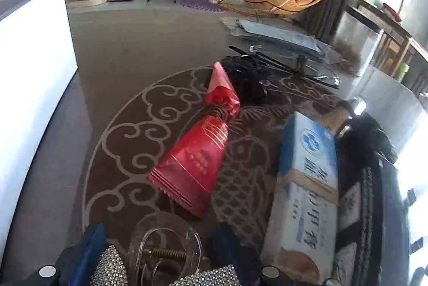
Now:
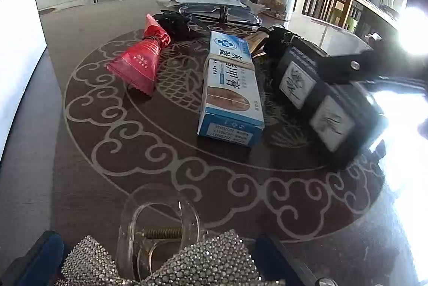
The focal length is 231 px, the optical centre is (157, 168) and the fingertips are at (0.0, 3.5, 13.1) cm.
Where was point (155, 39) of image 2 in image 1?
[223, 112]
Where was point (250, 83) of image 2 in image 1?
[328, 236]
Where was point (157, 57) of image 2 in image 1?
[224, 154]
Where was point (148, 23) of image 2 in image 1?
[216, 79]
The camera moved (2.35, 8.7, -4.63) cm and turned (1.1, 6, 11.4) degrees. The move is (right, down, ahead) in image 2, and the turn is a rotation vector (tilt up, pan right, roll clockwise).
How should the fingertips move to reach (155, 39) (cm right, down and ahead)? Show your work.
In image 1: (223, 112)
Lens distortion: too large to triangulate
Depth by eye: about 20.5 cm
Right of the camera: about -0.1 cm
Down from the camera: about -13.0 cm
Offset = (right, down, depth) - fingertips = (-0.1, -13.0, 20.5) - (0.0, 3.5, 13.1) = (-0.1, -16.5, 7.4) cm
If I closed now, would that point be between the fingertips? no
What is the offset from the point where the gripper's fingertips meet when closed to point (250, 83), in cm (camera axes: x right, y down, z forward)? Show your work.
In image 1: (328, 236)
Lens distortion: too large to triangulate
Depth by eye: about 15.8 cm
Right of the camera: about 7.2 cm
Down from the camera: about -6.5 cm
Offset = (right, down, depth) - fingertips = (7.2, -6.5, 15.8) - (0.0, 3.5, 13.1) = (7.2, -10.0, 2.7) cm
If I closed now, would that point be between the fingertips? no
